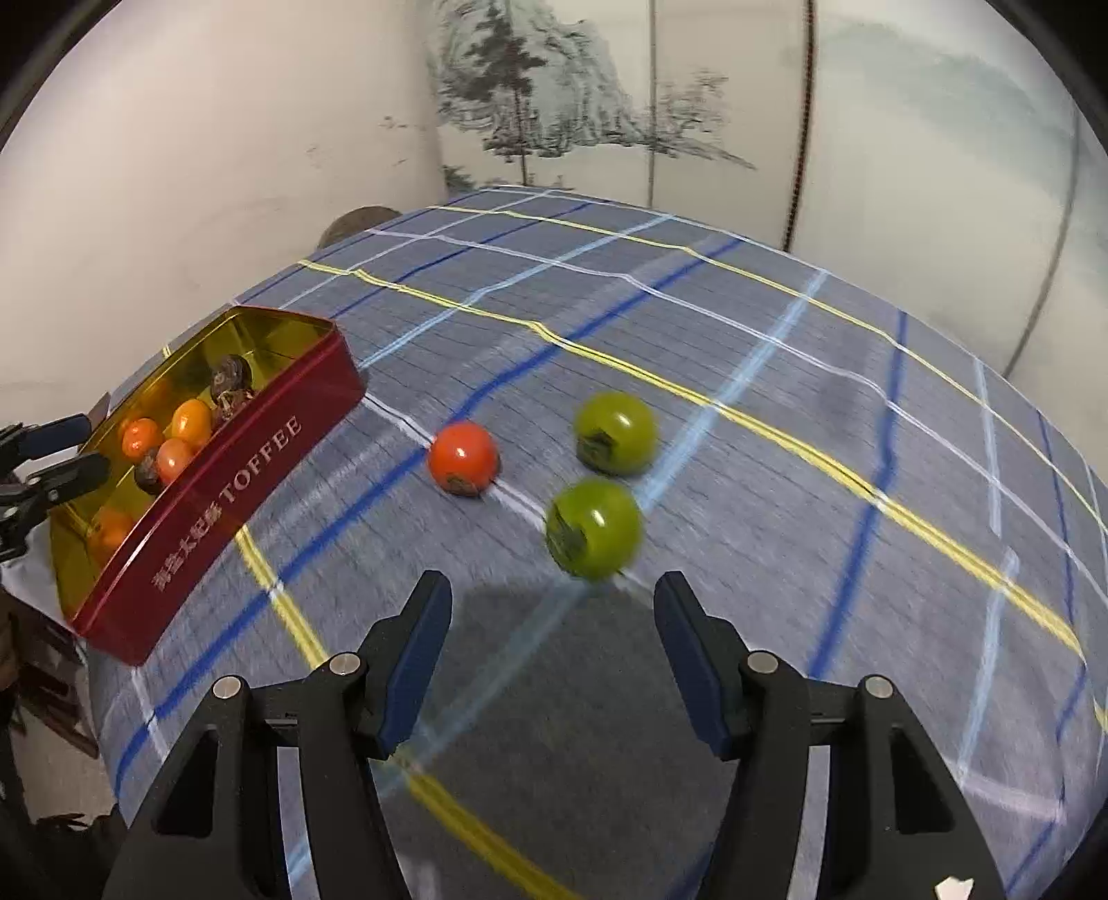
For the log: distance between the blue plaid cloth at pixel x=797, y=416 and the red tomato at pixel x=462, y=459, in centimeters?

18.5 centimeters.

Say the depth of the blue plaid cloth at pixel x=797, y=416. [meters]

0.215 meters.

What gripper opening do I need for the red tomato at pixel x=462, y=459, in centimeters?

3.2 centimeters.

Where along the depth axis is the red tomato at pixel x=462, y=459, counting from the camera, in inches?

7.0 inches.

